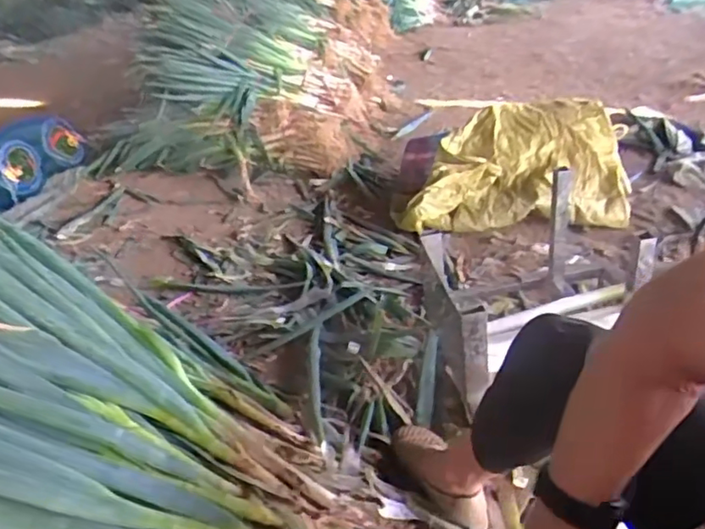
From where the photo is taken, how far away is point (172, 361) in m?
1.070

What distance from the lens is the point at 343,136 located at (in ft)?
8.759

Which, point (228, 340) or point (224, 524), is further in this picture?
point (228, 340)

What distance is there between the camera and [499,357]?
997 millimetres

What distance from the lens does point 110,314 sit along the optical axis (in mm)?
1046

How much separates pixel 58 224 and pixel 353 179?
125.4 cm

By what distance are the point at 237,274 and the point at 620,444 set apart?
1612 mm

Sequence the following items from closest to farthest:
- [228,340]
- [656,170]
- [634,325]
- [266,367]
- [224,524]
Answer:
[634,325]
[224,524]
[266,367]
[228,340]
[656,170]

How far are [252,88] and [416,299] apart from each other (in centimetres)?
152.8

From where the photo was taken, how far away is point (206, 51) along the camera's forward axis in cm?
267.0

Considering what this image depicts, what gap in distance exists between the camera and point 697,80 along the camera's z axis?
2.458m

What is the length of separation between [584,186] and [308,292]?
0.849 meters

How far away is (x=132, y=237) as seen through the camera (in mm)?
2352

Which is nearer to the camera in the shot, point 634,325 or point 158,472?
point 634,325

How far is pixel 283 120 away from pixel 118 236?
867mm

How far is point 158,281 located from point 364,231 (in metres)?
0.715

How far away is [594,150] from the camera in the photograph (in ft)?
5.489

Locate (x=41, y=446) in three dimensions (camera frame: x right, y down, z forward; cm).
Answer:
(-40.9, 24.0, 77.6)

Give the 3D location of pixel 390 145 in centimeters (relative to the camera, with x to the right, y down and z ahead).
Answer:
(17.0, -53.5, 264.7)

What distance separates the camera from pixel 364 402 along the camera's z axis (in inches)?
50.21

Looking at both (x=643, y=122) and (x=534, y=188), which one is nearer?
(x=534, y=188)

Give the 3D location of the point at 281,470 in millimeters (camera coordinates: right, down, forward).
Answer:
(-116, 340, 969)

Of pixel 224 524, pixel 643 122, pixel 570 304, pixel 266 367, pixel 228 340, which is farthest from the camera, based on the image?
pixel 643 122
